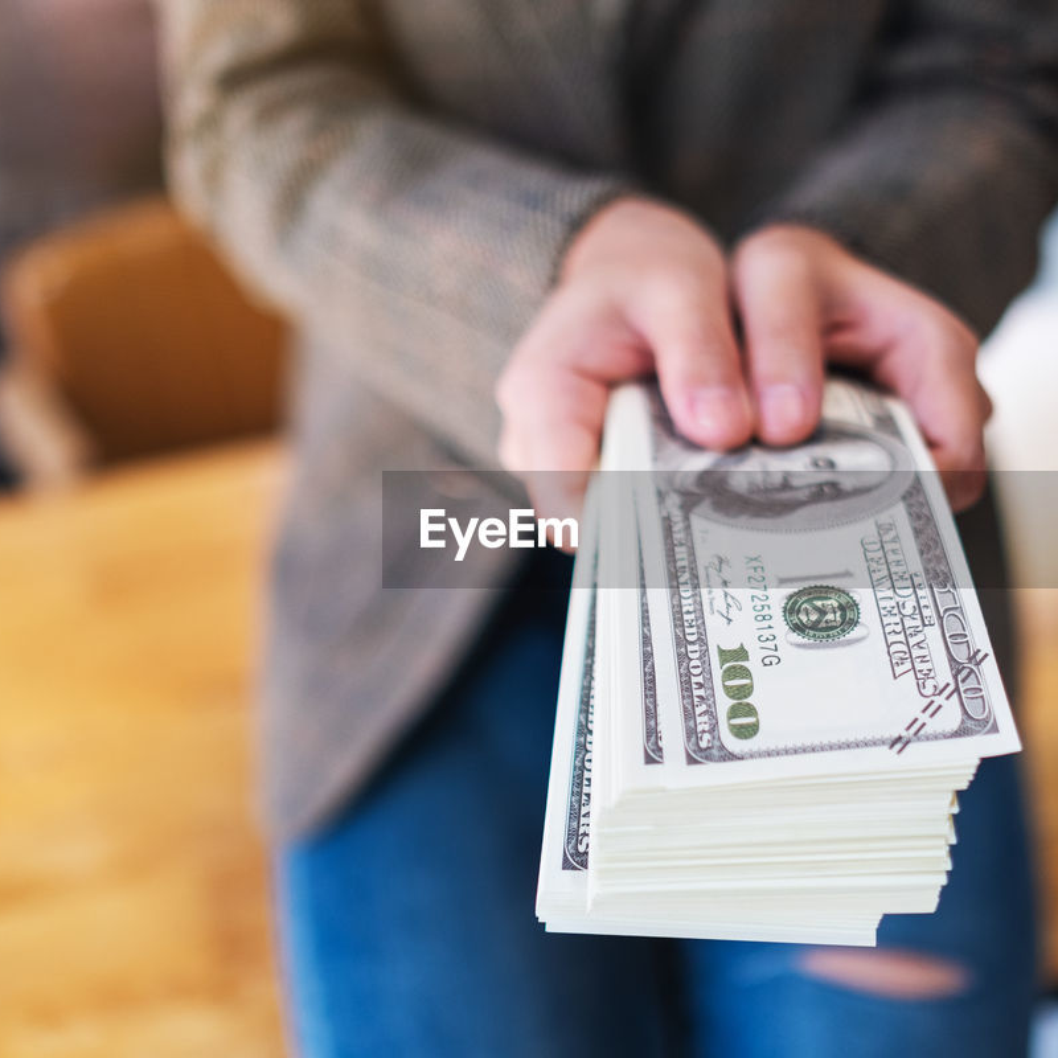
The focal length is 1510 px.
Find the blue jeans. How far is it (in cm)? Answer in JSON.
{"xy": [538, 992], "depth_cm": 78.2}
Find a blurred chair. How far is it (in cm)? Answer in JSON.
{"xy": [127, 348], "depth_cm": 178.5}
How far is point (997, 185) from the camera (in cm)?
77.8
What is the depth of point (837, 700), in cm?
48.1
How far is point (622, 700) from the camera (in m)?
0.489
